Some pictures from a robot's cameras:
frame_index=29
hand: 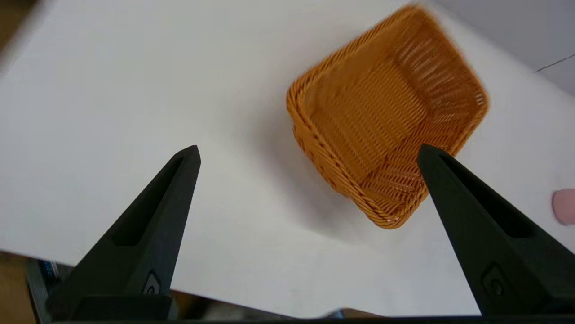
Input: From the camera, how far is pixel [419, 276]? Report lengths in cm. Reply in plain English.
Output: About 42.4cm from the camera.
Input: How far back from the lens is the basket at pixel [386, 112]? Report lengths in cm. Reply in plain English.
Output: The camera is 45.1cm from the basket at pixel [386, 112].
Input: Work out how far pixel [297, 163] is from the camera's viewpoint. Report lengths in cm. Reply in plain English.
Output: Pixel [297, 163] sits about 37.9cm away.
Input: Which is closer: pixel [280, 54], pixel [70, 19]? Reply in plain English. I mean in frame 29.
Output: Closer: pixel [70, 19]
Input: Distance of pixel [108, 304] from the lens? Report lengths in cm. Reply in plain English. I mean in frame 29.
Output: 5.8cm, roughly.
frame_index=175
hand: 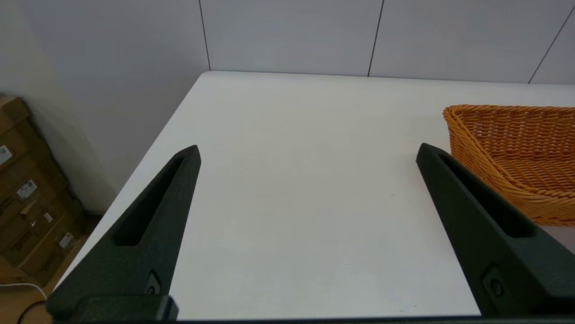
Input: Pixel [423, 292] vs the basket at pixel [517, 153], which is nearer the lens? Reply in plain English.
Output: The nearer one is pixel [423, 292].
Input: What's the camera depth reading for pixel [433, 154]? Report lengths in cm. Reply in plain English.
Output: Depth: 11.2cm.
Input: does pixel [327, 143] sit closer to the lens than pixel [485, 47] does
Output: yep
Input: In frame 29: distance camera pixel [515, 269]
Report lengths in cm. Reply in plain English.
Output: Somewhere near 7.1cm.
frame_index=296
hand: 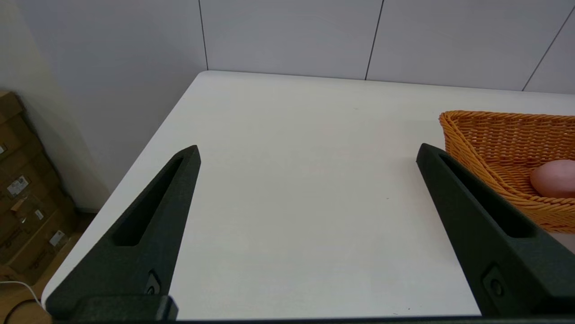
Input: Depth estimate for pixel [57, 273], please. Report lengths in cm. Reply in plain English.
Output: 28.8cm.
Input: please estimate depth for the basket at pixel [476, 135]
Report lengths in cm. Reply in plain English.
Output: 45.2cm.
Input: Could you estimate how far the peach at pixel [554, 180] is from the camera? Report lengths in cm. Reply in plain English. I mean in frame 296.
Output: Somewhere near 40.2cm.
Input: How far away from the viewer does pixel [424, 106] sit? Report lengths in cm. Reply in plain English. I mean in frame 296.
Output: I'd estimate 63.4cm.
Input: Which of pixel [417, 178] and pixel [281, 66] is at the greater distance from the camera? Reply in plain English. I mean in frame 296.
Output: Pixel [281, 66] is deeper.
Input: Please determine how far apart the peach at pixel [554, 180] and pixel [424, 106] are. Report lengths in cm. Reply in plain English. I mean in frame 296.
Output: I'd say 28.7cm.
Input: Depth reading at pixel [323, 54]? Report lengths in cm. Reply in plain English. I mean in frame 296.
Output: The depth is 67.8cm.
